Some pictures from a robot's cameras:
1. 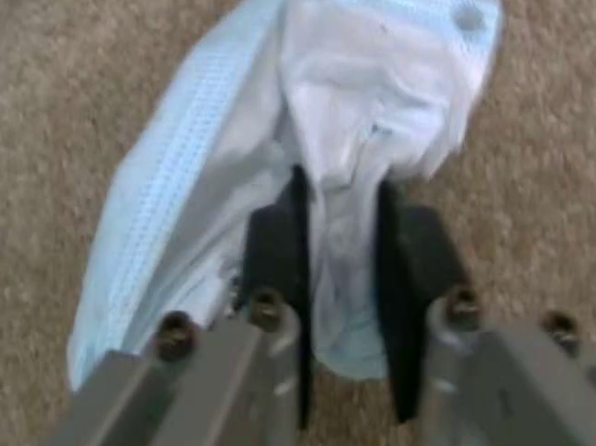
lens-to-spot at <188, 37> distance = 0.151 m
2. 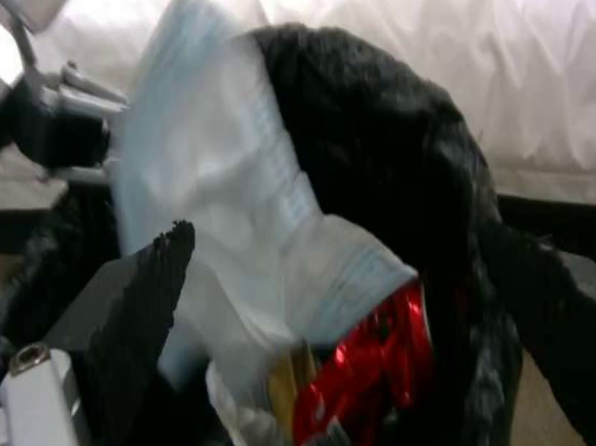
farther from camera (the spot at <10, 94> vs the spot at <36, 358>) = The spot at <10, 94>
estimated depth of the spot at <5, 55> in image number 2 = 0.190 m
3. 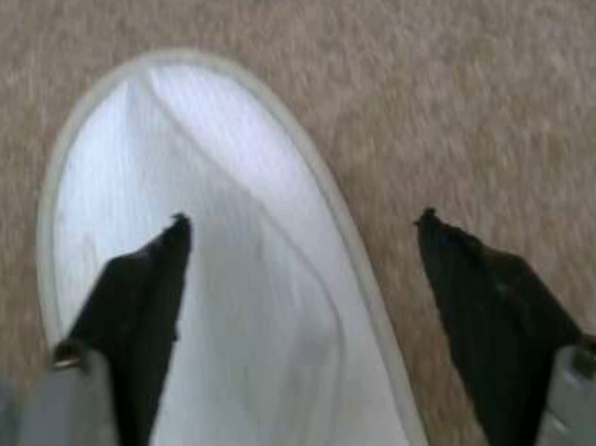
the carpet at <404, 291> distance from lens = 0.168 m
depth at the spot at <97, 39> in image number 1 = 0.153 m
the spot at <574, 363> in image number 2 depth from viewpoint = 0.081 m
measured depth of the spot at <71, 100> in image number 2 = 0.200 m
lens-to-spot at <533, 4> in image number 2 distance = 0.438 m
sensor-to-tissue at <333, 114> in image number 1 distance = 0.124 m
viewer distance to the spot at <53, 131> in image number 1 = 0.150 m
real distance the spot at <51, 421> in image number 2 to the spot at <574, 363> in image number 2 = 0.111 m
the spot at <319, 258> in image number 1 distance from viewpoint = 0.121 m
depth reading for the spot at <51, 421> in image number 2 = 0.062 m
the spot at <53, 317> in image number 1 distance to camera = 0.142 m
